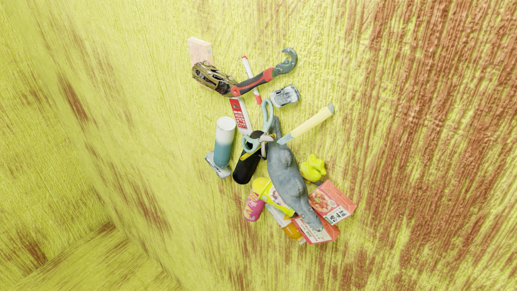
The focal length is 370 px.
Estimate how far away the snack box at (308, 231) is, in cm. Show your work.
Edges: (291, 219), (339, 233)
True size across the view ~ 16.5 cm
Size in pixels = sqrt((339 - 291)**2 + (233 - 219)**2) = 50 px
Depth = focal length * true size / size in pixels = 370 * 16.5 / 50 = 122.1 cm
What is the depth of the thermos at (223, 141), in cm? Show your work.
Edges: (227, 116), (221, 167)
True size across the view ~ 17.9 cm
Size in pixels = sqrt((227 - 221)**2 + (167 - 116)**2) = 51 px
Depth = focal length * true size / size in pixels = 370 * 17.9 / 51 = 129.9 cm
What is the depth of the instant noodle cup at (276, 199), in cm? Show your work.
Edges: (261, 191), (295, 212)
True size across the view ~ 12.7 cm
Size in pixels = sqrt((295 - 261)**2 + (212 - 191)**2) = 40 px
Depth = focal length * true size / size in pixels = 370 * 12.7 / 40 = 117.5 cm
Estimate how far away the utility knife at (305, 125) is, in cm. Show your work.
Edges: (280, 144), (333, 107)
True size across the view ~ 17.1 cm
Size in pixels = sqrt((333 - 280)**2 + (144 - 107)**2) = 65 px
Depth = focal length * true size / size in pixels = 370 * 17.1 / 65 = 97.3 cm
